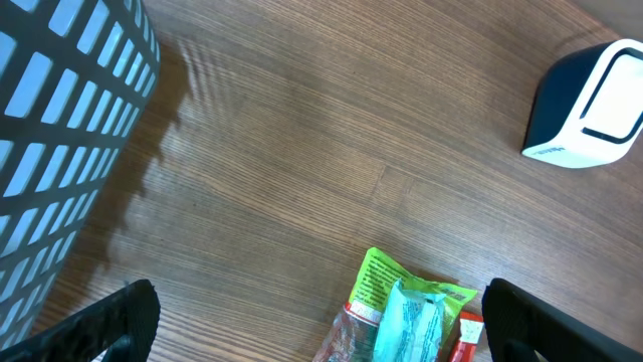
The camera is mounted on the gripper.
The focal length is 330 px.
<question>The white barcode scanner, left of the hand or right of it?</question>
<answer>right</answer>
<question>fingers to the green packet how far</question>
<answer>25.4 centimetres</answer>
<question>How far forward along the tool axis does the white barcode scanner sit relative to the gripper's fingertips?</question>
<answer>24.7 centimetres</answer>
